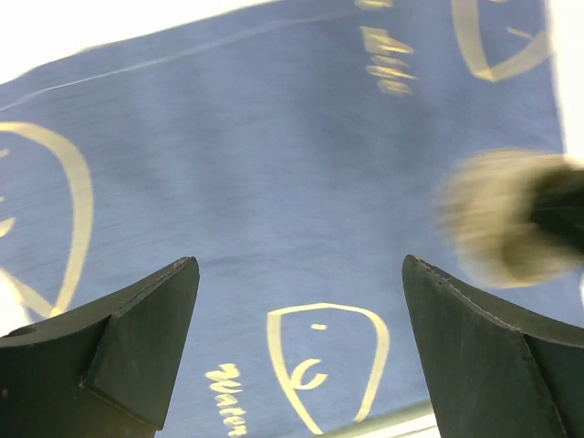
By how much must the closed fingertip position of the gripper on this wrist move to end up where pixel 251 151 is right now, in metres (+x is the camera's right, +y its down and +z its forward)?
(-0.041, -0.079, 0.163)

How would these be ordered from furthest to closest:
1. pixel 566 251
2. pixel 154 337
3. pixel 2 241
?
pixel 2 241 → pixel 566 251 → pixel 154 337

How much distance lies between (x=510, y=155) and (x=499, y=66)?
0.267 feet

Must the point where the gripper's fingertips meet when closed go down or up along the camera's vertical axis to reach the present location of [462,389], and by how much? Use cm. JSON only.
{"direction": "down", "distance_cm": 2.6}

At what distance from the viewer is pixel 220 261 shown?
33.2cm

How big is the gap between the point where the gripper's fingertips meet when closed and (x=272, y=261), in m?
0.189

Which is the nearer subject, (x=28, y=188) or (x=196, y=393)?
(x=28, y=188)

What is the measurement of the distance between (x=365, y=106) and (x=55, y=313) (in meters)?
0.341

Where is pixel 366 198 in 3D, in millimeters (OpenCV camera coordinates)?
(64, -20, 330)

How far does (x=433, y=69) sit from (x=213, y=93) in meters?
0.192

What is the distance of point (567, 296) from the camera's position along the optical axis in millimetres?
370

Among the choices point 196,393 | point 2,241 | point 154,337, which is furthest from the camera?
point 196,393

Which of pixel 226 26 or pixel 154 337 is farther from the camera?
pixel 226 26

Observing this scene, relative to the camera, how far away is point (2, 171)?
297mm

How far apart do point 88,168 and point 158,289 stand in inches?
9.65

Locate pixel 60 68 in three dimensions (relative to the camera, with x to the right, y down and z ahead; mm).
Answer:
(-191, -122, 285)

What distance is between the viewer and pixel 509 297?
0.366 metres

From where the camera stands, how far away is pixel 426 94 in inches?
12.35

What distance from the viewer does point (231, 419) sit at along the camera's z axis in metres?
0.371

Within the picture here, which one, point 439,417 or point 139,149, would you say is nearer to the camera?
point 439,417

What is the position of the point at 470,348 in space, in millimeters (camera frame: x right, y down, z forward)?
(44, 33, 90)

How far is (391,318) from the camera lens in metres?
0.359

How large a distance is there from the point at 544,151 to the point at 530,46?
0.095 meters

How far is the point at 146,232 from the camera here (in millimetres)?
320

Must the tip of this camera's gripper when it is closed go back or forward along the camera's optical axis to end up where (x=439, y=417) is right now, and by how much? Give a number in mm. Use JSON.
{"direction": "back", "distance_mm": 38}

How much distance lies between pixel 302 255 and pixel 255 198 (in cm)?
6.9

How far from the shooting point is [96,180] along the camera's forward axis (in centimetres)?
30.5
